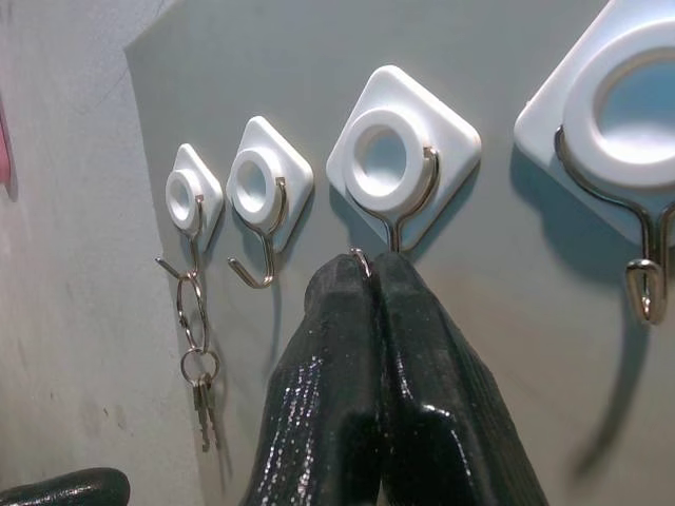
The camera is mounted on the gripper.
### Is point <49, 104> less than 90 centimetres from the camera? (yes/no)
Yes.

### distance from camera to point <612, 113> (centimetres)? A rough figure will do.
8 centimetres.

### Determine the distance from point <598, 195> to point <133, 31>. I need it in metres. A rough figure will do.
0.24 metres.

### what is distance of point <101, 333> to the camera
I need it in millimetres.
377 millimetres.

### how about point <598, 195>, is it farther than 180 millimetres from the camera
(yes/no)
No.

